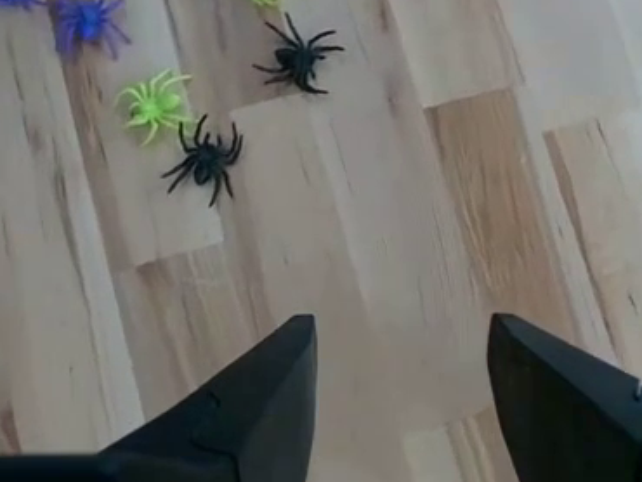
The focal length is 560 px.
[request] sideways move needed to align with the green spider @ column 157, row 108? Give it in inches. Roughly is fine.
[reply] The side-to-side move that centers the gripper on the green spider @ column 157, row 108 is 4 in to the left.
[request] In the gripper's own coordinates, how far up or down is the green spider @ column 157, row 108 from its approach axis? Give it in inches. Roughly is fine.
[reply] For the arm to point straight at the green spider @ column 157, row 108, its up/down shift in the gripper frame is 1 in up.
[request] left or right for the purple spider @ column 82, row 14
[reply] The lateral correction needed for the purple spider @ column 82, row 14 is to the left.
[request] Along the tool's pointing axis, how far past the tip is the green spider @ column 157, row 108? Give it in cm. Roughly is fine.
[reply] The forward distance from the fingertips along the tool axis to the green spider @ column 157, row 108 is 13 cm.
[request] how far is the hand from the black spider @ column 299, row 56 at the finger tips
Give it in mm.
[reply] The distance from the fingertips to the black spider @ column 299, row 56 is 150 mm.
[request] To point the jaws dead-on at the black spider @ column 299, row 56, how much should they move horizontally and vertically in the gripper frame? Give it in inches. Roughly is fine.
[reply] The in-plane displacement from the gripper axis to the black spider @ column 299, row 56 amounts to 1 in to the left and 2 in up.
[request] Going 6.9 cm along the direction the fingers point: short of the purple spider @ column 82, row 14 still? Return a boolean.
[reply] true
